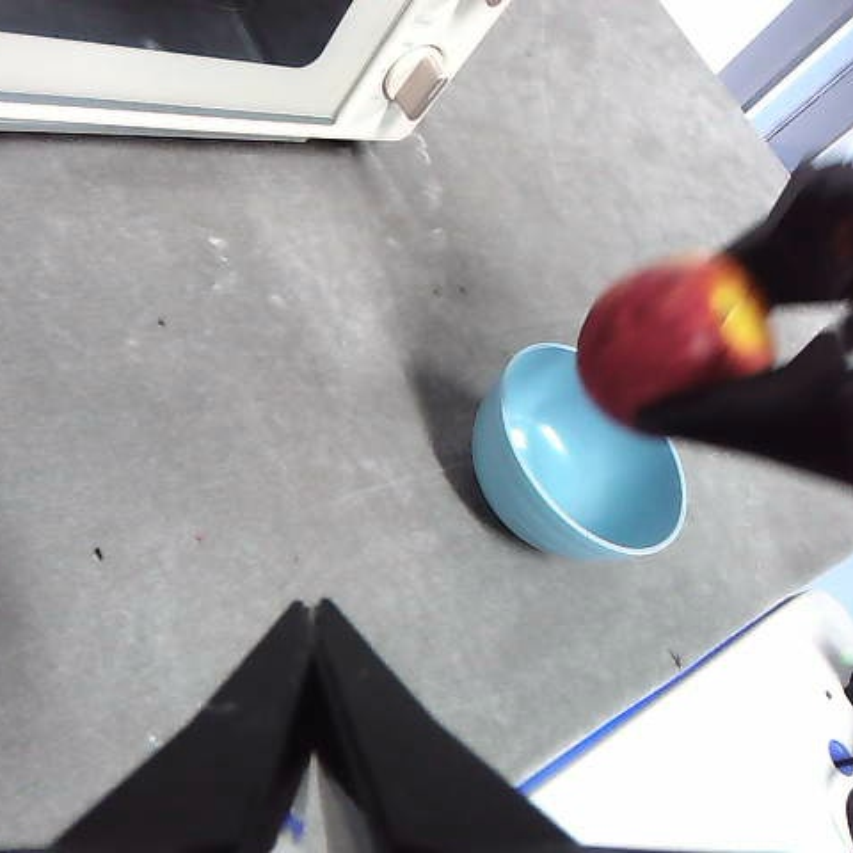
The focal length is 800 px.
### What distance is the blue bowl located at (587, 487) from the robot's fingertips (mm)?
373 mm.

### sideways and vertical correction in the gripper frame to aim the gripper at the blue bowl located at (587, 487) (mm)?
155 mm to the right, 123 mm down.

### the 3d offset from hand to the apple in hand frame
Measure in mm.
130 mm to the right, 2 mm up, 181 mm forward.

